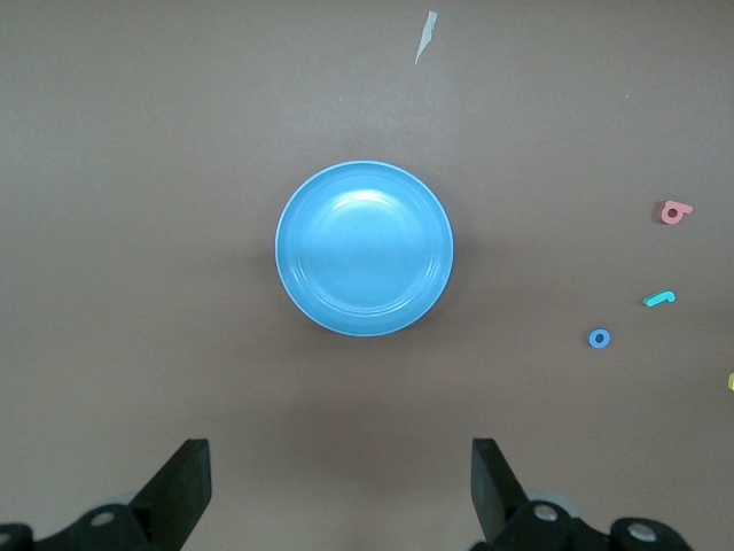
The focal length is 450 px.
depth of the spot at (1, 195):
20.1 in
far object the spot at (154, 533) vs the spot at (226, 342):
The spot at (226, 342)
estimated depth of the spot at (643, 299):
20.8 in
